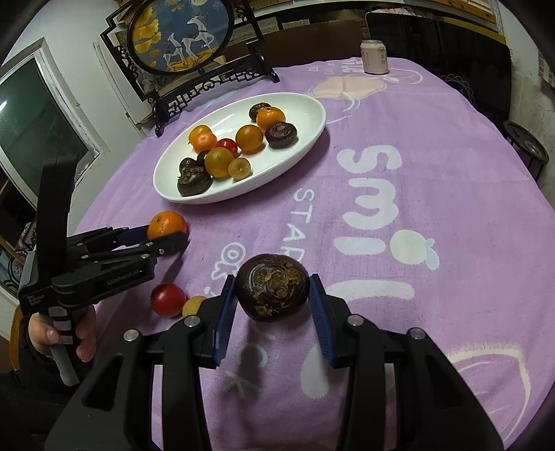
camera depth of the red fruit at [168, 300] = 6.0 inches
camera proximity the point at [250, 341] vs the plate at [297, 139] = the point at [250, 341]
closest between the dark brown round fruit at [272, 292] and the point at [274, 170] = the dark brown round fruit at [272, 292]
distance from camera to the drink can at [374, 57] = 13.5 inches
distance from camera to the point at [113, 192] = 15.0 inches
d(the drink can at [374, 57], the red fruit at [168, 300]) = 23.3 inches
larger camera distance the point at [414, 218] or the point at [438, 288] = the point at [414, 218]
